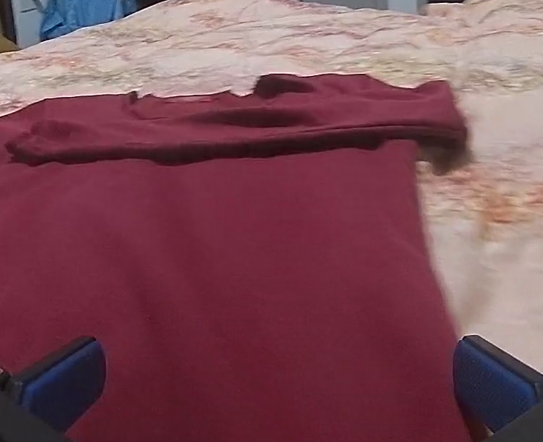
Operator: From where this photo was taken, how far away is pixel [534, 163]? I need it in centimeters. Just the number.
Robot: 34.0
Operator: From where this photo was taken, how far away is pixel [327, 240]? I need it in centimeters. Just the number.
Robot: 25.2
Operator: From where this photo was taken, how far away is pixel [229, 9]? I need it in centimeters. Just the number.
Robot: 164.6
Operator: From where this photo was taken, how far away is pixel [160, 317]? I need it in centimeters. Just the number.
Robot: 19.7
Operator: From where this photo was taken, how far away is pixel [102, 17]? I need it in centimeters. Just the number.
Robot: 263.4
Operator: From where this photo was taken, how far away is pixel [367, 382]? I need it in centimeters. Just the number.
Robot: 17.2
